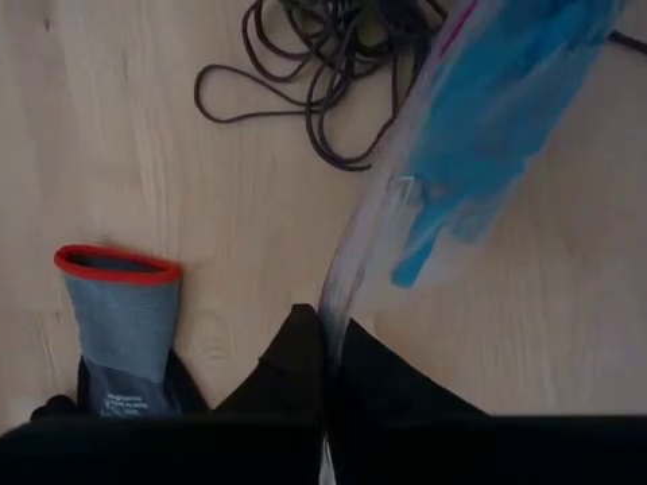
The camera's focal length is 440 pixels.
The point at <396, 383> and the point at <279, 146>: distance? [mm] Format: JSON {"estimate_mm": 170}
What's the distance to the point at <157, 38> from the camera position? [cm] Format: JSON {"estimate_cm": 22.8}
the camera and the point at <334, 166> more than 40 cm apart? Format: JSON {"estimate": false}
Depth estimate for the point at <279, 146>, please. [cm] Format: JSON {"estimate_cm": 21.9}
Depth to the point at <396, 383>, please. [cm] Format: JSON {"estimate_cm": 6.8}
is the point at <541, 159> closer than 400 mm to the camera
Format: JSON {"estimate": true}
